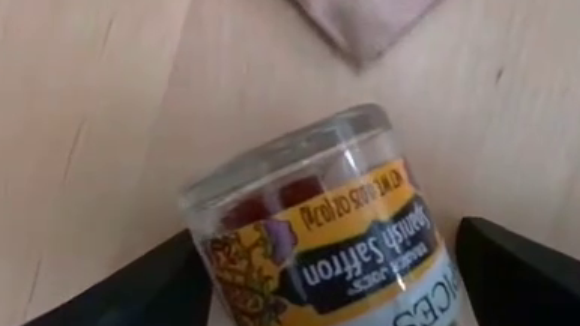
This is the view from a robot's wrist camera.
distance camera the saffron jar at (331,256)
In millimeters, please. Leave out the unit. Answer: 75
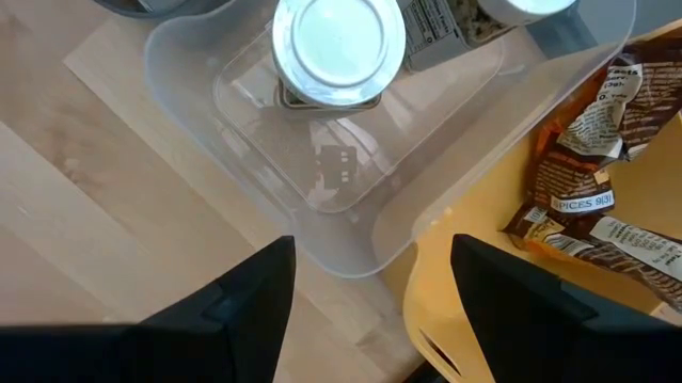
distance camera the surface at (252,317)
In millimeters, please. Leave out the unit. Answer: 69
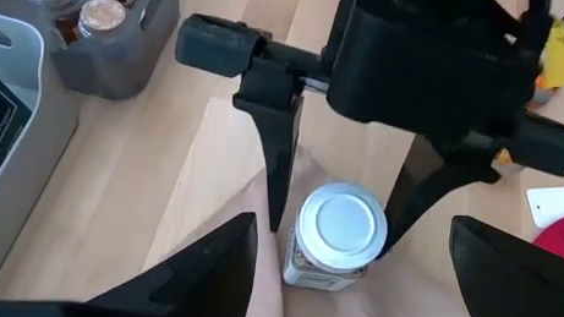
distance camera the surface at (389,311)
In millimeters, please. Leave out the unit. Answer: 279
